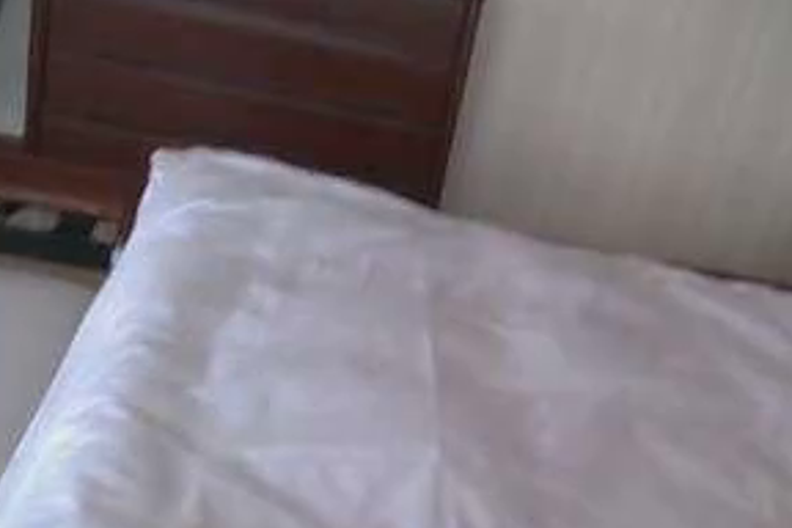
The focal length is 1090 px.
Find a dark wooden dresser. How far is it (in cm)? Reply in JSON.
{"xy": [193, 26], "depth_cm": 285.4}
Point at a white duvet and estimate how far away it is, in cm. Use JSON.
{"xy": [353, 424], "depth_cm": 94.1}
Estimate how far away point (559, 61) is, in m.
3.50
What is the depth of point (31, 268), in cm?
273.5
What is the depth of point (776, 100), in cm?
364.2
